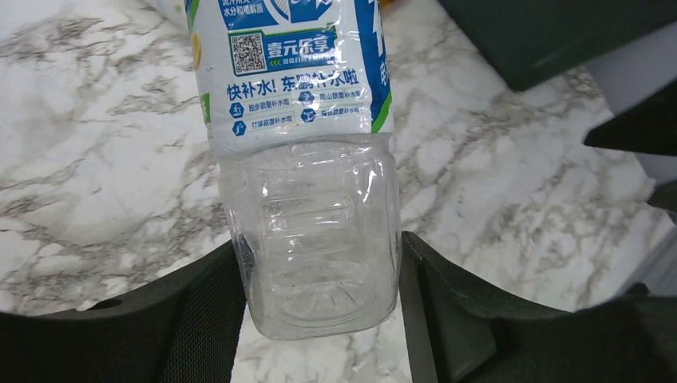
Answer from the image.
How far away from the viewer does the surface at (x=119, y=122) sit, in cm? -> Close to 34.2 cm.
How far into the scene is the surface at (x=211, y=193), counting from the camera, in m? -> 0.360 m.
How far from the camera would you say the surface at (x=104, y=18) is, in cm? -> Approximately 35.4 cm.
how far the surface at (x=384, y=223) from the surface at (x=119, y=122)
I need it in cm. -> Roughly 33.3 cm.
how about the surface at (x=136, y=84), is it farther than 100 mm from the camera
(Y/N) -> Y
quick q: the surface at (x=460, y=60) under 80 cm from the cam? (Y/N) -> Y
